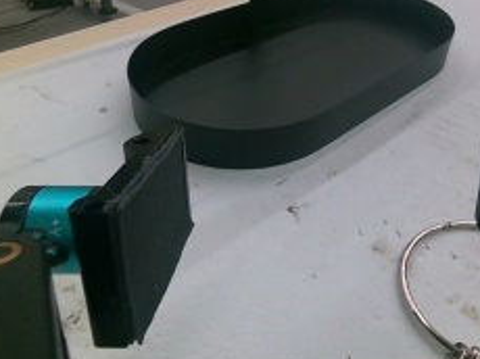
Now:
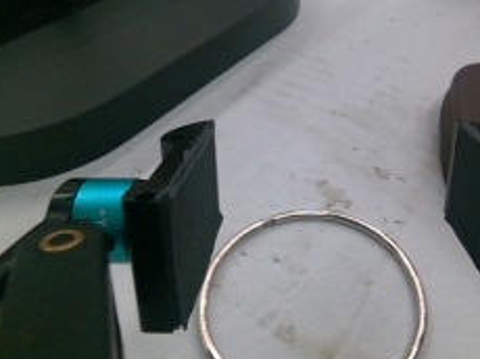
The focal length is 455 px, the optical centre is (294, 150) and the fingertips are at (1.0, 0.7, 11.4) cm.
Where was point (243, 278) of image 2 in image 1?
[429, 265]
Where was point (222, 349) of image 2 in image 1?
[422, 313]
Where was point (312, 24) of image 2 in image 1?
[457, 74]
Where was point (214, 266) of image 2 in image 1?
[407, 253]
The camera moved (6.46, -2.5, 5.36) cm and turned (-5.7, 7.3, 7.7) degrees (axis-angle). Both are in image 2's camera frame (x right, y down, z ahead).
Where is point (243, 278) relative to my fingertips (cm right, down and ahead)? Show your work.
Match in image 1: (429, 265)
Lens distortion: small
With the camera's turn undone = (429, 265) rotated by (5.7, -7.3, -7.7) degrees = (377, 201)
Parallax in x = 377 - 243 = 134 px
Pixels from centre = 377 - 294 = 83 px
Depth = (focal length * move right - pixels from centre * move ahead) / parallax = (455 * 6.46 - 83 * 5.36) / 134 = (2939.3 - 444.88) / 134 = 2494.42 / 134 = 18.6 cm
Right of the camera = (x - centre x) * depth / focal length = (243 - 294) * 18.6 / 455 = -2.1 cm
Down from the camera = (y - centre y) * depth / focal length = (278 - 150) * 18.6 / 455 = 5.2 cm
Offset = (right, down, depth) - fingertips = (-2.1, 5.2, 18.6) - (1.0, 0.7, 11.4) = (-3.1, 4.5, 7.2) cm
Between the fingers? no
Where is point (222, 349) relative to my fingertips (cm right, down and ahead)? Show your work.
Match in image 1: (422, 313)
Lens distortion: small
With the camera's turn undone = (422, 313) rotated by (5.7, -7.3, -7.7) degrees = (375, 246)
Parallax in x = 375 - 222 = 153 px
Pixels from centre = 375 - 294 = 81 px
Depth = (focal length * move right - pixels from centre * move ahead) / parallax = (455 * 6.46 - 81 * 5.36) / 153 = (2939.3 - 434.16) / 153 = 2505.14 / 153 = 16.4 cm
Right of the camera = (x - centre x) * depth / focal length = (222 - 294) * 16.4 / 455 = -2.6 cm
Down from the camera = (y - centre y) * depth / focal length = (349 - 150) * 16.4 / 455 = 7.2 cm
Offset = (right, down, depth) - fingertips = (-2.6, 7.2, 16.4) - (1.0, 0.7, 11.4) = (-3.6, 6.5, 5.0) cm
Between the fingers? no
